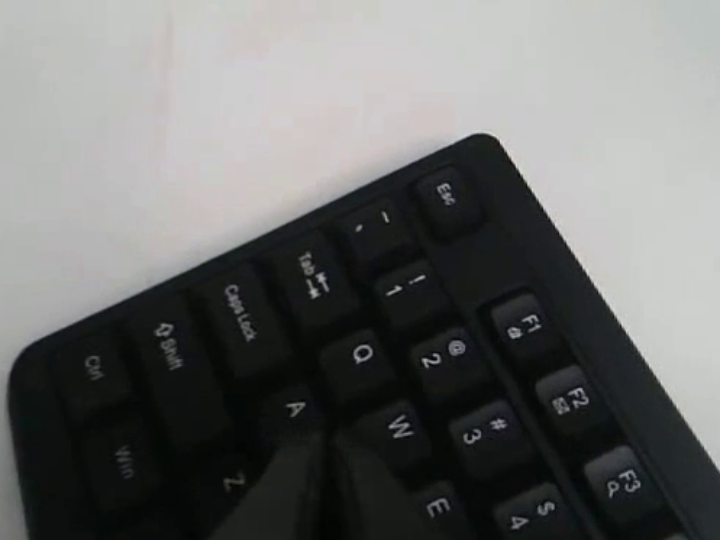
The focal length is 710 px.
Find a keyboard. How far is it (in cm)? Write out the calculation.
Pixel: (423, 317)
Edge pixels: (15, 364), (684, 422)
Apparent size = sqrt((684 - 15)**2 + (422 - 364)**2) = 672 px
Real size ~ 15.6 cm
Distance = focal length * real size / apparent size = 710 * 15.6 / 672 = 16.5 cm
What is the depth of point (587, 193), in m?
0.197
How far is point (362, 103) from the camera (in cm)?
21.5
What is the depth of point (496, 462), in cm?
15.1
